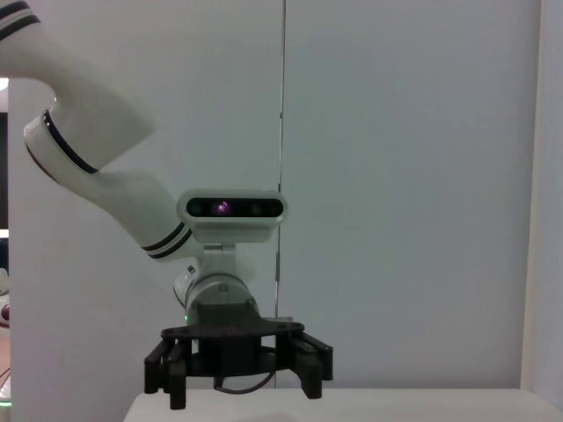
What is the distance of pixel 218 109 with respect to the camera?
0.725 meters

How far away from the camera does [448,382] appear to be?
0.789 m

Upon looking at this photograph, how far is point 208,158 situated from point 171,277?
0.567ft

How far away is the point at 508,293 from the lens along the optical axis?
79.0cm

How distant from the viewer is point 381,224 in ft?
2.499

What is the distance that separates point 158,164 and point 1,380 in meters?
2.268

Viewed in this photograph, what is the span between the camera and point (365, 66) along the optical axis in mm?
737

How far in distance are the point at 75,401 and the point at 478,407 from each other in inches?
21.63

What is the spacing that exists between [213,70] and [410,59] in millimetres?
272

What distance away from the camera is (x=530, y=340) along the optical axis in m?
0.781

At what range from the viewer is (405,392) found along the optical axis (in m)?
0.751

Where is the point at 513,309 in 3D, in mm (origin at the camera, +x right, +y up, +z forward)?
(333, -144, 793)

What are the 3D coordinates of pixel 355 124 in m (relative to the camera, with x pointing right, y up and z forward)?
(0.096, 0.123, 0.744)

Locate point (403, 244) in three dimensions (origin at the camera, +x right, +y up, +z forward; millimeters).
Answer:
(167, -47, 767)

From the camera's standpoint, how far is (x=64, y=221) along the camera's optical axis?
72.6 cm

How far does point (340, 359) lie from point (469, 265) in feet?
0.760

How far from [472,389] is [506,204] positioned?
10.76 inches

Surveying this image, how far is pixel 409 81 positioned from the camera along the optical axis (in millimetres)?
747
